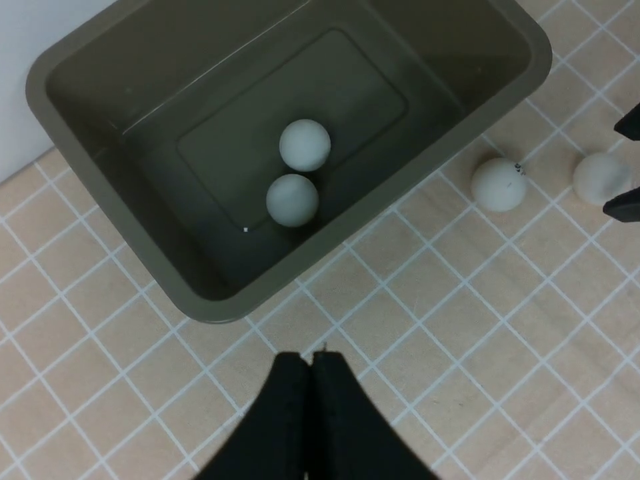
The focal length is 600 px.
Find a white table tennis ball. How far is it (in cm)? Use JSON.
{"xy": [303, 142], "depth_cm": 43.9}
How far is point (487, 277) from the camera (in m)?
0.46
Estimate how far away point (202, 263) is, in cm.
44.5
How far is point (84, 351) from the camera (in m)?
0.45
